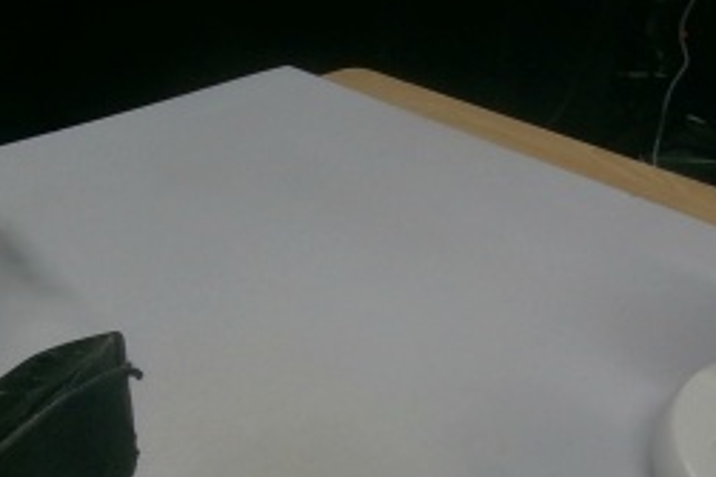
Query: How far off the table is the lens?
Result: 20.9cm.
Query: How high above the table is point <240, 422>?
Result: 0.0cm.
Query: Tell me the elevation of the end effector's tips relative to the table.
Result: 13.2cm.
